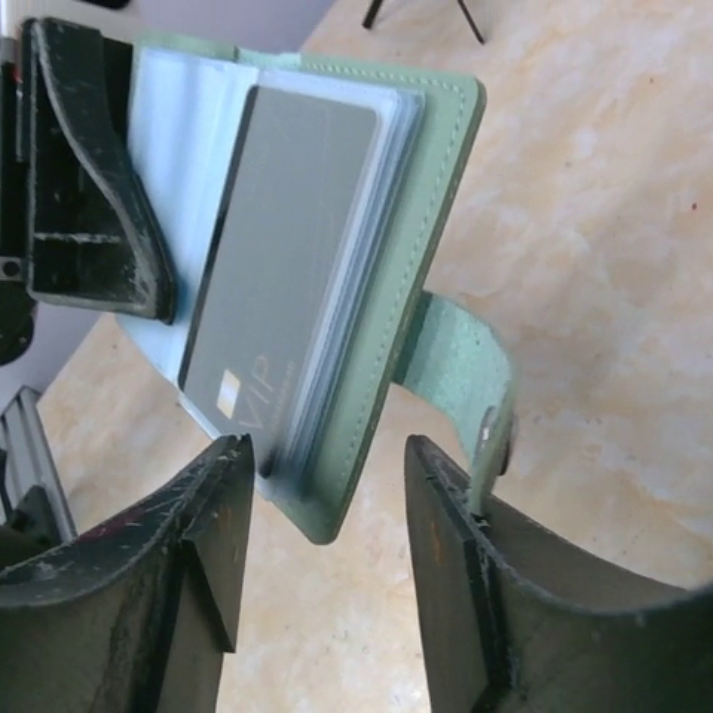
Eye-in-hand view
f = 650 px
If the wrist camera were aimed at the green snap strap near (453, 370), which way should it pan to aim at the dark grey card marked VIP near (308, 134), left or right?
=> Left.
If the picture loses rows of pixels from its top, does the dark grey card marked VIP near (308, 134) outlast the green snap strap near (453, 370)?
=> No.
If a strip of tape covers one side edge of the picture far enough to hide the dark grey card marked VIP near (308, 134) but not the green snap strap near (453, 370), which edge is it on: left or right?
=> Left.
